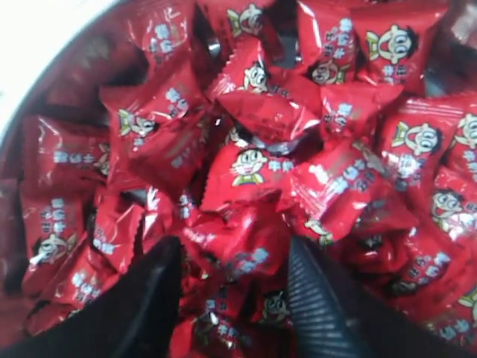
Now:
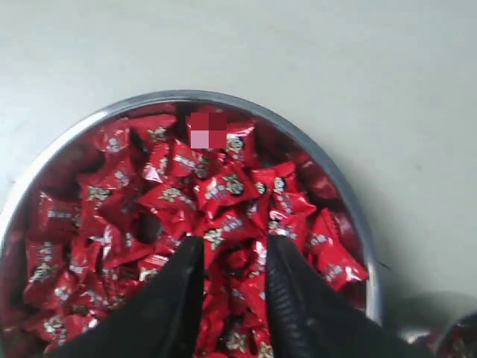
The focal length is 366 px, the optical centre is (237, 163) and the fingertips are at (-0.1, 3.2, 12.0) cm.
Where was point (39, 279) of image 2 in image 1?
[47, 260]
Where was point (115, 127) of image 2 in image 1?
[167, 4]
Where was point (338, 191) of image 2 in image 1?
out of view
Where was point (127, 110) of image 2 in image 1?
out of view
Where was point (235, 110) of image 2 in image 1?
out of view
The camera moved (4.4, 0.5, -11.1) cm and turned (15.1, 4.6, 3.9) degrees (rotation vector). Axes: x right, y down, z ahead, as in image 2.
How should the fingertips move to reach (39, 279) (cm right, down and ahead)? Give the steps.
In image 1: (47, 260)
Lens distortion: small
With the camera's turn undone = (47, 260) rotated by (-15.1, -4.6, -3.9) degrees = (-7, 399)
Parallax in y = 399 - 279 = 120 px
Pixels from centre = 399 - 163 = 236 px
Depth = (focal length * move down - pixels from centre * move ahead) / parallax = (366 * 0.5 - 236 * (-11.1)) / 120 = (183 - (-2619.6)) / 120 = 2802.6 / 120 = 23.4 cm
Right of the camera ~ -12.5 cm
Down from the camera ~ 7.3 cm
Offset = (right, down, depth) - fingertips = (-12.5, 7.3, 23.4) - (-0.1, 3.2, 12.0) = (-12.4, 4.1, 11.4) cm
Between the fingers? no
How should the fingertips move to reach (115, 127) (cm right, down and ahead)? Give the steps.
In image 1: (167, 4)
Lens distortion: small
With the camera's turn undone = (167, 4) rotated by (-15.1, -4.6, -3.9) degrees = (135, 113)
Parallax in x = 135 - 115 = 20 px
Pixels from centre = 135 - 237 = -102 px
Depth = (focal length * move right - pixels from centre * move ahead) / parallax = (366 * 4.4 - (-102) * (-11.1)) / 20 = (1610.4 - 1132.2) / 20 = 478.2 / 20 = 23.9 cm
Right of the camera = (x - centre x) * depth / focal length = (115 - 237) * 23.9 / 366 = -8.0 cm
Down from the camera = (y - centre y) * depth / focal length = (127 - 163) * 23.9 / 366 = -2.4 cm
Offset = (right, down, depth) - fingertips = (-8.0, -2.4, 23.9) - (-0.1, 3.2, 12.0) = (-7.9, -5.6, 11.9) cm
Between the fingers? no
